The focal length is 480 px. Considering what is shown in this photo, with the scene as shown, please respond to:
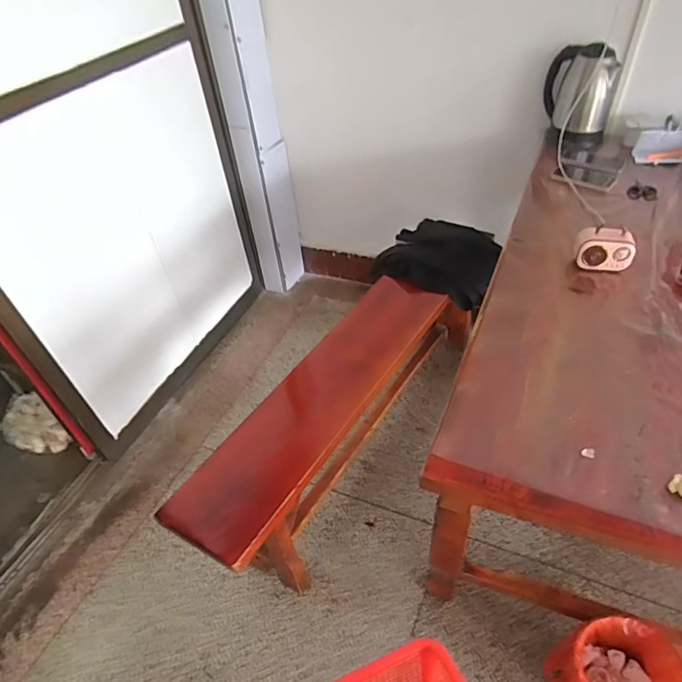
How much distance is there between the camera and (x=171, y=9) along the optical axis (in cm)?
158.7

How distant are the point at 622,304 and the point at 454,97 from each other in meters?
1.064

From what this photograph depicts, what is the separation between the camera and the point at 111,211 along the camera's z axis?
1.521 meters

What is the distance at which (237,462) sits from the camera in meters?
1.212

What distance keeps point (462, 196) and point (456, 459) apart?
138.0 centimetres

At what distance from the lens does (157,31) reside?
1.559 m

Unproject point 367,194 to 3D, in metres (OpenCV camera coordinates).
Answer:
(0.120, -0.602, 2.125)

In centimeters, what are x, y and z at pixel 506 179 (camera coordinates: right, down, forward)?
(57.0, -53.9, 170.4)

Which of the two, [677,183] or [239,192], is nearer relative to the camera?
[677,183]

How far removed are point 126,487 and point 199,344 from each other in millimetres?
665

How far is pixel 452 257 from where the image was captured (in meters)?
1.743

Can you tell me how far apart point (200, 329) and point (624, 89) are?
1.641 meters

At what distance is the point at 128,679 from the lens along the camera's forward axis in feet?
3.669

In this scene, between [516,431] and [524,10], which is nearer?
[516,431]

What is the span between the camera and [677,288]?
3.222 ft

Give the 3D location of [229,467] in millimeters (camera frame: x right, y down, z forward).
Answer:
(-279, 323, 1198)

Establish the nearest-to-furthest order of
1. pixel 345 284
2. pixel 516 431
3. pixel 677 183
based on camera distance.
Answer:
pixel 516 431, pixel 677 183, pixel 345 284

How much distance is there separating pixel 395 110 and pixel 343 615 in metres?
1.710

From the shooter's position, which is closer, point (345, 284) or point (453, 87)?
point (453, 87)

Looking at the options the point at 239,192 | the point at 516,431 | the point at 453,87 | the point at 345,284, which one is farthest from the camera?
the point at 345,284

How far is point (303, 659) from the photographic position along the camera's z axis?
111.9 cm

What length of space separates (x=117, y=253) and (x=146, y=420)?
604 mm

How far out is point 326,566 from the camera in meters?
1.318
